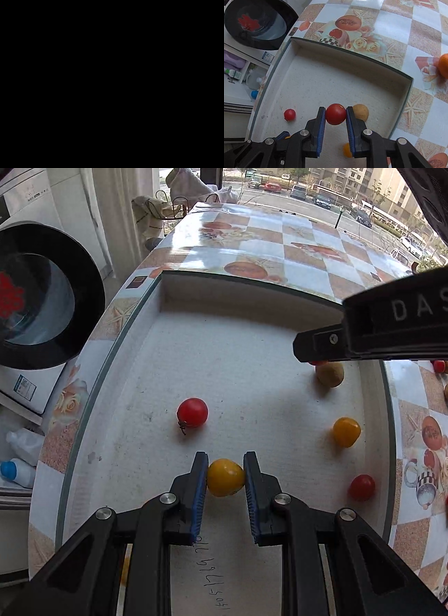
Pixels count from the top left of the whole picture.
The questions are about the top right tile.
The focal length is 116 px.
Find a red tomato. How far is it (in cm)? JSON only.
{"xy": [335, 114], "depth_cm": 11.3}
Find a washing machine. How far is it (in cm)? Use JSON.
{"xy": [259, 24], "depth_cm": 43.9}
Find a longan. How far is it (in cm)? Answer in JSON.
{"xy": [361, 112], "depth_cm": 13.3}
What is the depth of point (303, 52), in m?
0.215
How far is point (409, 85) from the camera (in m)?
0.117
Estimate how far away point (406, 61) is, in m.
0.150
